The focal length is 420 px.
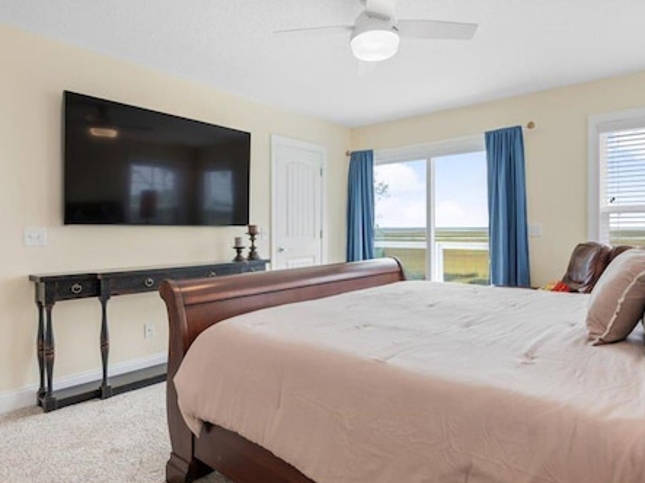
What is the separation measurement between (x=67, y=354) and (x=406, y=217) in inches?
151

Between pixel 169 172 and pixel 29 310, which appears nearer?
pixel 29 310

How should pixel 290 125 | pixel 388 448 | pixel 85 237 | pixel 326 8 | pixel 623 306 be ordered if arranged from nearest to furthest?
pixel 388 448
pixel 623 306
pixel 326 8
pixel 85 237
pixel 290 125

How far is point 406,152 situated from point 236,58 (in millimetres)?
2530

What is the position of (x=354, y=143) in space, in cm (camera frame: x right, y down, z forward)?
(44, -134, 572)

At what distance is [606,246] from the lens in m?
3.47

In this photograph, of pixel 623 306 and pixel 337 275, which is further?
pixel 337 275

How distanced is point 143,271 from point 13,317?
0.86 metres

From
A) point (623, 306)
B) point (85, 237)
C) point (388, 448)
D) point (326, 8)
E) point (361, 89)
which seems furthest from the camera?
point (361, 89)

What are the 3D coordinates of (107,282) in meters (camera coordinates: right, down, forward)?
(-1.50, 0.29, 3.00)

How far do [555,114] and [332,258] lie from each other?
299 cm

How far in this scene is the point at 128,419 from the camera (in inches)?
105

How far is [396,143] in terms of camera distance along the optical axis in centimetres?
528

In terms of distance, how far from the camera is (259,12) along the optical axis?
2.65 m

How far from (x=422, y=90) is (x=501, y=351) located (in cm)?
334

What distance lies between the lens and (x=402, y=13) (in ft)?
8.67

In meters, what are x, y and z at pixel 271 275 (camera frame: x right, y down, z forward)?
(-0.27, 0.18, 2.28)

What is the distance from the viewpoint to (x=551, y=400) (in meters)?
1.00

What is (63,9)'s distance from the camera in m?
2.64

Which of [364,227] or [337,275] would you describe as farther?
[364,227]

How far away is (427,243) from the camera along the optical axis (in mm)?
5101

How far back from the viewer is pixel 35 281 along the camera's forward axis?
2861 millimetres

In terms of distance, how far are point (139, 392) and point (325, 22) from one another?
9.57 ft
